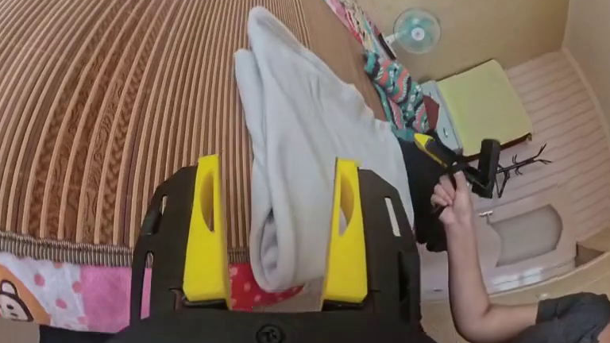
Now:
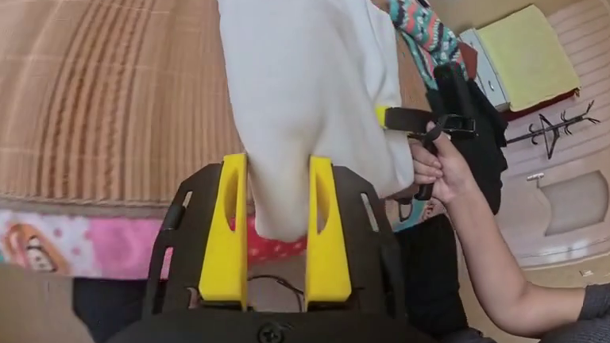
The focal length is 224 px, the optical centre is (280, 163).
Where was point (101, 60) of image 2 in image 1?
[108, 72]
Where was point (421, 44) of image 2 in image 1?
[391, 96]
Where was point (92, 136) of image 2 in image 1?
[90, 164]
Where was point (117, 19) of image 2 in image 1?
[129, 29]
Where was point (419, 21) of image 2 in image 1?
[391, 74]
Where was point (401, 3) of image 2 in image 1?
[377, 56]
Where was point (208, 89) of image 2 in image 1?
[220, 128]
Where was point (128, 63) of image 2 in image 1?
[138, 84]
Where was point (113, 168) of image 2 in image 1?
[114, 207]
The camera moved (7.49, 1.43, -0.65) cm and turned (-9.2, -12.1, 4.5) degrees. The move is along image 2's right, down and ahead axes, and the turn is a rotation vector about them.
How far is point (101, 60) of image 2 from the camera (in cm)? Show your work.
Match in image 1: (108, 72)
Lens distortion: too large to triangulate
Estimated depth ≈ 21.0 cm
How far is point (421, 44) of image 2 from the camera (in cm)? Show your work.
Match in image 1: (391, 96)
Lens distortion: too large to triangulate
Estimated depth ≈ 76.4 cm
